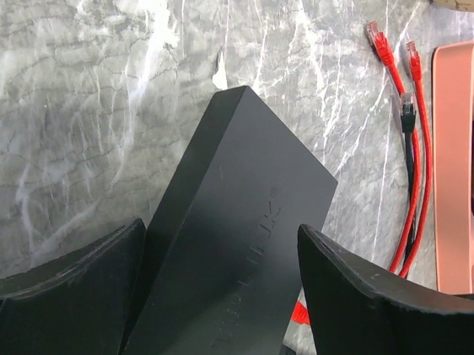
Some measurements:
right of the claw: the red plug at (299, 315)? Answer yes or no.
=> yes
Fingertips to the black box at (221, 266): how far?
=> It's 0.018 metres.
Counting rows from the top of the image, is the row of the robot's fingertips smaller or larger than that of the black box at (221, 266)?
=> The row number is smaller for the robot's fingertips.
